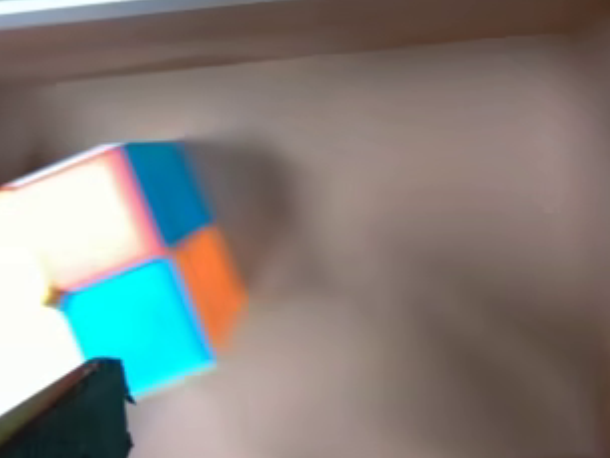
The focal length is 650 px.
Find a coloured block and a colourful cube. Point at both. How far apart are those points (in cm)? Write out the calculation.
Coloured block: pixel (129, 316), depth ~ 13.2 cm
Colourful cube: pixel (67, 270), depth ~ 13.0 cm
Gap across the image ~ 1.5 cm
Depth gap = 13.2 - 13.0 = 0.2 cm
Distance = sqrt(gap across the image**2 + depth gap**2) = sqrt(1.5**2 + 0.2**2) = 1.5 cm
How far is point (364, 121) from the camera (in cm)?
18.2
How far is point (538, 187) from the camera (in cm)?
18.7
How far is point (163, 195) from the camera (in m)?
0.148
